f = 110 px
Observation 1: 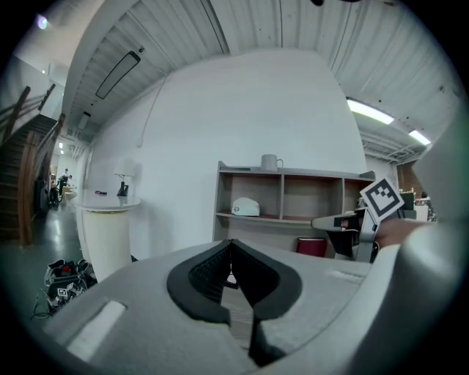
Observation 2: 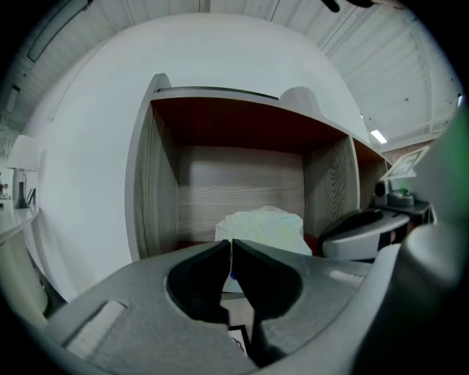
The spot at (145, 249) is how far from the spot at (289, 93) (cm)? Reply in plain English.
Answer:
That's roughly 32.9 centimeters.
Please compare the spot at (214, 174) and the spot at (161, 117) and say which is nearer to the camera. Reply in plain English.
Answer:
Closer: the spot at (161, 117)
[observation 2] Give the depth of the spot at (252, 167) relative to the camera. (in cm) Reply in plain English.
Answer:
About 23.9 centimeters from the camera.
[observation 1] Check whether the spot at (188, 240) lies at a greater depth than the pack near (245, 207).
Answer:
Yes.
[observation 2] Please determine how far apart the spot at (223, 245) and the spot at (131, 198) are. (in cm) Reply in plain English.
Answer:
It's about 9.6 centimeters.
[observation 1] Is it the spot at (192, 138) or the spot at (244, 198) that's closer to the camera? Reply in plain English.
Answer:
Closer: the spot at (244, 198)
